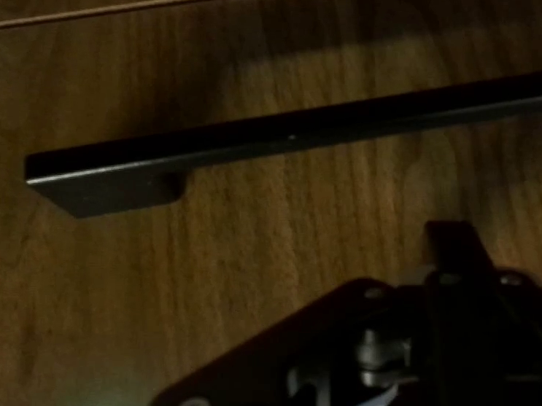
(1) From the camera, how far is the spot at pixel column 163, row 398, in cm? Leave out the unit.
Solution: 8.9
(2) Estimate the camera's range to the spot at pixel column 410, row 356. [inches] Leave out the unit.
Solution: 4.8
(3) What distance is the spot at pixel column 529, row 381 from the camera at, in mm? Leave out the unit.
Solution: 91
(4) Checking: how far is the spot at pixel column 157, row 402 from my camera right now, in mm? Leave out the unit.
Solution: 87
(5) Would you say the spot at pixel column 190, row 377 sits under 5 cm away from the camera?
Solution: no
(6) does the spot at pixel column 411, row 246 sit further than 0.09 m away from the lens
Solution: yes
